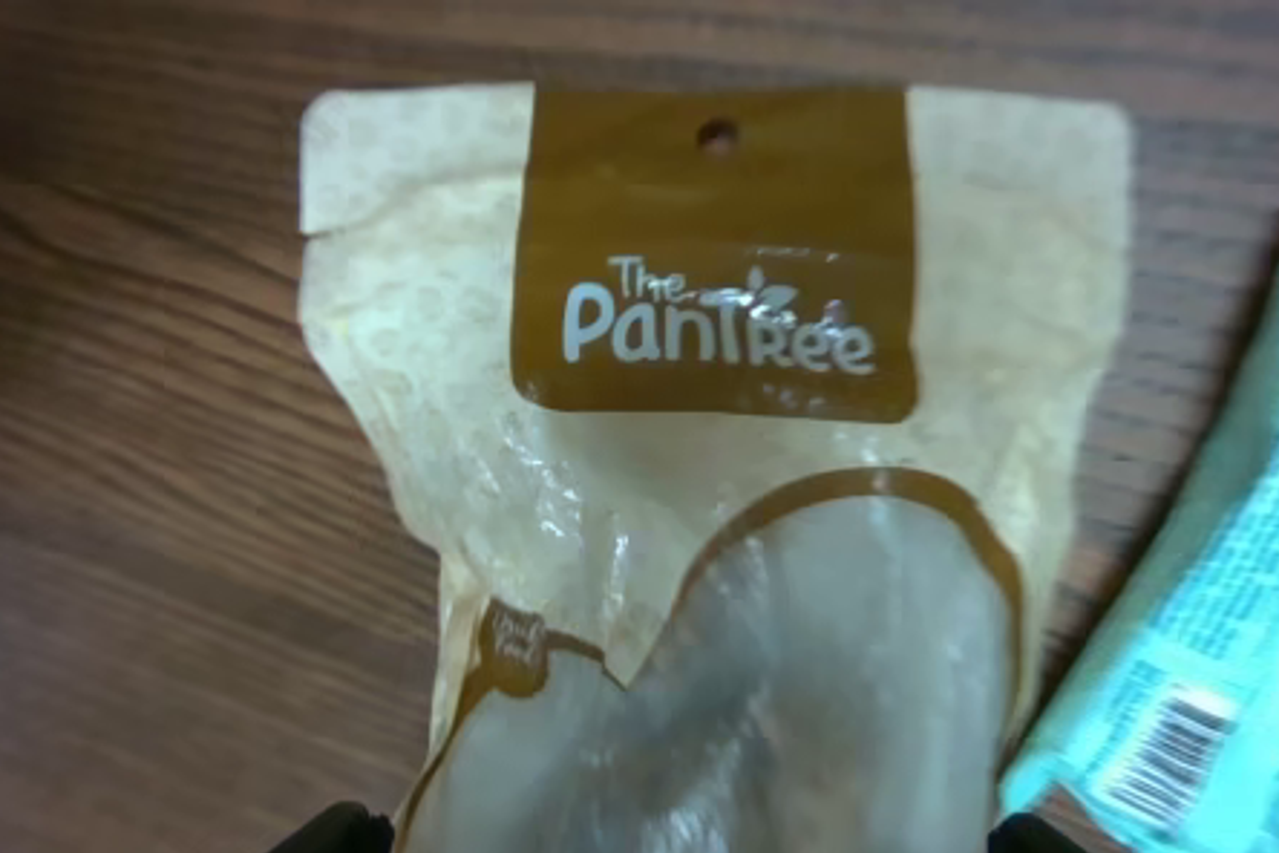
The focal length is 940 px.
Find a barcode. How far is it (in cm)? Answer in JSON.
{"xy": [1156, 788], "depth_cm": 17.0}
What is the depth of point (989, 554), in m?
0.166
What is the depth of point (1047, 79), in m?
0.179
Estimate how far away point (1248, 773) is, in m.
0.166
